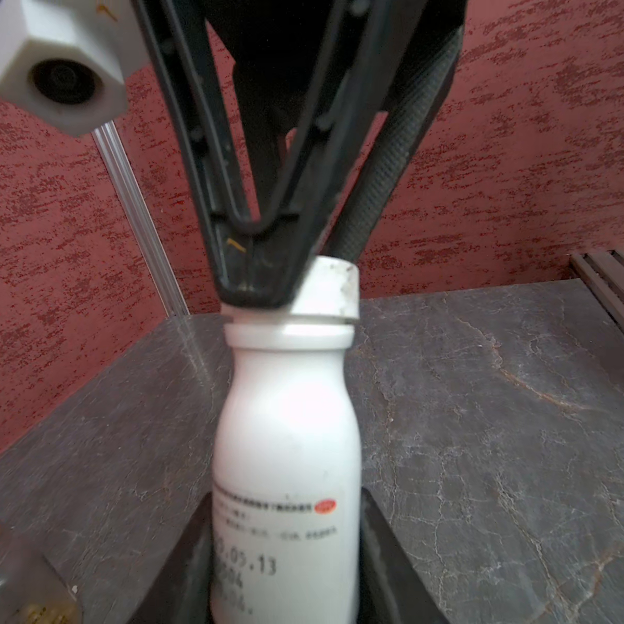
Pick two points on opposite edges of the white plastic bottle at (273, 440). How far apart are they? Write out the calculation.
Physical size ≈ 3.1 cm
Edges: (215, 440), (360, 441)
Size in the image = √((360 - 215)² + (441 - 440)²) = 145 px
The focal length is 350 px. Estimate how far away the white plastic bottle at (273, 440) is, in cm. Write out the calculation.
Distance from the camera = focal length × physical size / size in the image = 350 × 3.1 / 145 = 7.5 cm
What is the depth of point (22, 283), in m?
0.530
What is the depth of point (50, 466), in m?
0.414
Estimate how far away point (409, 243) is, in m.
0.574
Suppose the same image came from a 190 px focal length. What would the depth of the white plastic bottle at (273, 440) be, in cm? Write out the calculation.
Distance from the camera = focal length × physical size / size in the image = 190 × 3.1 / 145 = 4.1 cm
